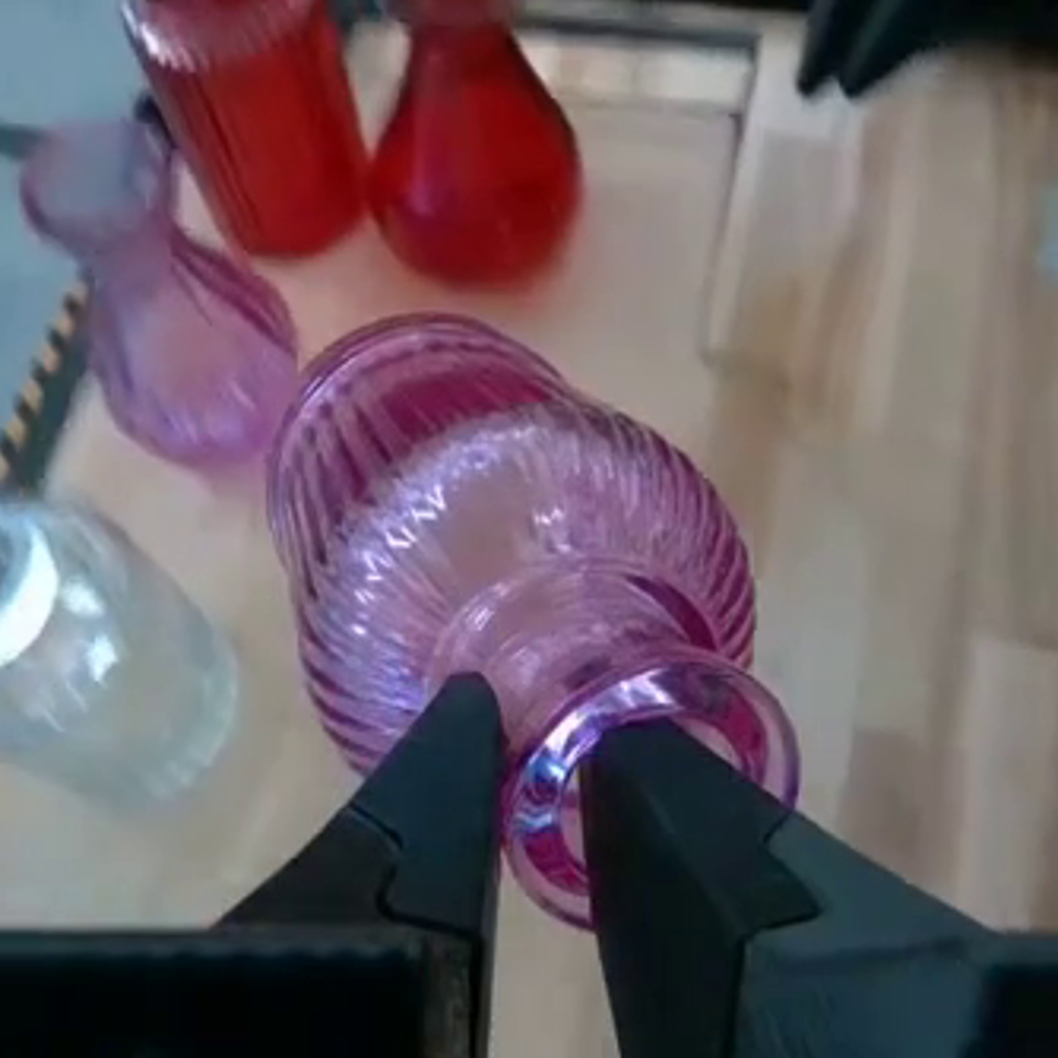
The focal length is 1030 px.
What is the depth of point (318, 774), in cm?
28.4
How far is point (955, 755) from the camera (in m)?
0.408
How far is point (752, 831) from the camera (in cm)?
7.2
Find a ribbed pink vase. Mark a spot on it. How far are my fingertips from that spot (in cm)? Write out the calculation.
Where the fingertips would meet: pixel (551, 730), depth ≈ 11.0 cm
Ribbed pink vase: pixel (508, 546), depth ≈ 12.4 cm
Forward = object depth − fingertip depth = 12.4 − 11.0 = 1.4 cm
Right of the fingertips ≈ -0.4 cm
Down from the fingertips ≈ -2.0 cm
Distance = √(forward² + right² + down²) = √(1.4² + (-0.4)² + (-2.0)²) = 2.5 cm
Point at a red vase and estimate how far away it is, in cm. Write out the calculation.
Position in the image: (473, 159)
Opposite edges: (388, 128), (568, 128)
Size in pixels = 568 − 388 = 180 px
Physical size ≈ 5.4 cm
Depth = focal length × physical size / size in pixels = 1030 × 5.4 / 180 = 30.9 cm
